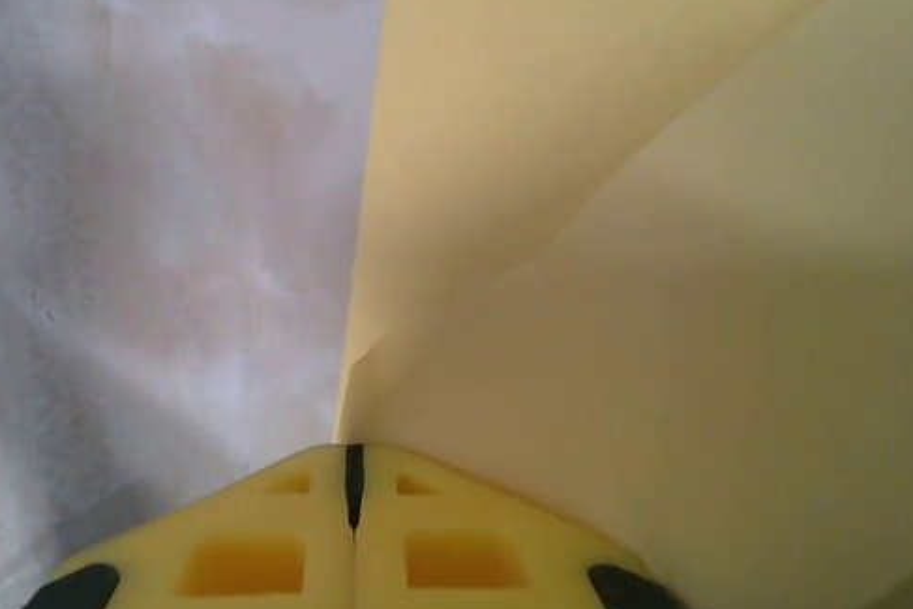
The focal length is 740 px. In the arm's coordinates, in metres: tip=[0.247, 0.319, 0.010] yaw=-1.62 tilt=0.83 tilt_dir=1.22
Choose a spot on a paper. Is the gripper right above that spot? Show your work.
Paper: pixel (711, 371)
Going straight down, the gripper lands at: (375, 475)
Gap right in the image ≈ 0.040 m
Gap up in the image ≈ 0.027 m
Image right, in the arm's axes = (cos(yaw), sin(yaw)) = (cos(-1.62), sin(-1.62)) = (-0.049, -0.999)
Image up, in the arm's axes = (-sin(yaw), cos(yaw)) = (0.999, -0.049)
Move = gap right × image right + gap up × image up = 0.040 × (-0.049, -0.999) + 0.027 × (0.999, -0.049) = (0.025, -0.041) m
New position = tip + move = (0.247, 0.319) + (0.025, -0.041) = (0.272, 0.278) m
Length of the move = √(0.025² + (-0.041)²) = 0.048 m
Lined up (within 0.02 m)? 0.048 ≥ 0.02, so no
